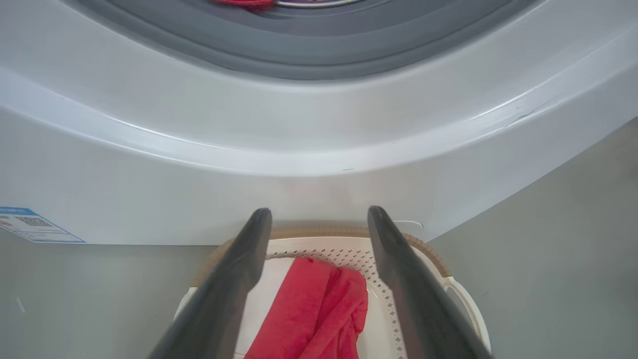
the spot at (422, 22) depth value (m): 0.147
depth at the spot at (417, 170) (m): 0.222
the spot at (384, 133) → the spot at (422, 22) length (m): 0.082
